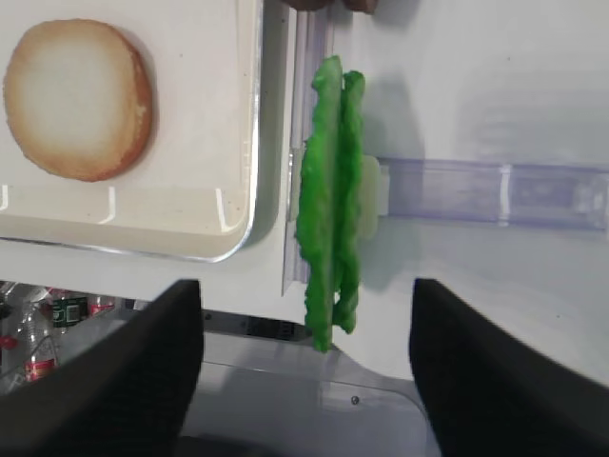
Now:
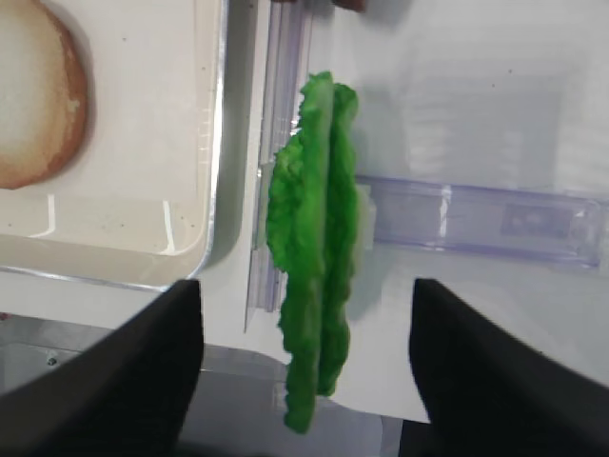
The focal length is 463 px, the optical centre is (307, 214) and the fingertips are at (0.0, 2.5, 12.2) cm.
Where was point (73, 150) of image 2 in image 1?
[141, 148]
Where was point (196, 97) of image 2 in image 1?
[239, 99]
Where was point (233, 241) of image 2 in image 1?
[273, 219]
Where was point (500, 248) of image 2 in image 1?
[511, 218]
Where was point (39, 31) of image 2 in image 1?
[115, 52]
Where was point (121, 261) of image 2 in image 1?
[179, 239]
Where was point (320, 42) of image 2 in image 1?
[341, 46]
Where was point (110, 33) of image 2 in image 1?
[170, 50]
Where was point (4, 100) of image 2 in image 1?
[87, 108]
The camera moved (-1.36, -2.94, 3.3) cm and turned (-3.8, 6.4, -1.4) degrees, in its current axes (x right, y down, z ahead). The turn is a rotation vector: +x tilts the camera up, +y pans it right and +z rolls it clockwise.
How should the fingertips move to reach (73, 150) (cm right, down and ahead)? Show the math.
In image 1: (141, 148)
Lens distortion: small
Corrected for the turn = (141, 148) rotated by (3.8, -6.4, 1.4) degrees = (80, 107)
Disparity in y = 107 − 150 = -43 px
Pixels from centre = 107 − 214 = -107 px
Depth = (focal length × move down − pixels from centre × move ahead) / disparity = (463 × (-2.94) − (-107) × 3.3) / (-43) = (-1361.22 − (-353.1)) / (-43) = -1008.12 / (-43) = 23.4 cm
Right of the camera ≈ -11.7 cm
Down from the camera ≈ -3.2 cm
Offset = (right, down, depth) − fingertips = (-11.7, -3.2, 23.4) − (0.0, 2.5, 12.2) = (-11.7, -5.7, 11.2) cm
Would closing now pinch that exact spot? no
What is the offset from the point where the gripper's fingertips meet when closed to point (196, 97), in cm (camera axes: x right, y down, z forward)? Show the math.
In image 1: (239, 99)
Lens distortion: small
Corrected for the turn = (239, 99) rotated by (3.8, -6.4, 1.4) degrees = (187, 60)
Disparity in y = 60 − 97 = -37 px
Pixels from centre = 60 − 214 = -154 px
Depth = (focal length × move down − pixels from centre × move ahead) / disparity = (463 × (-2.94) − (-154) × 3.3) / (-37) = (-1361.22 − (-508.2)) / (-37) = -853.02 / (-37) = 23.1 cm
Right of the camera = (x − centre x) × depth / focal length = (196 − 307) × 23.1 / 463 = -5.5 cm
Down from the camera = (y − centre y) × depth / focal length = (97 − 214) × 23.1 / 463 = -5.8 cm
Offset = (right, down, depth) − fingertips = (-5.5, -5.8, 23.1) − (0.0, 2.5, 12.2) = (-5.5, -8.3, 10.9) cm
Would closing now pinch that exact spot? no
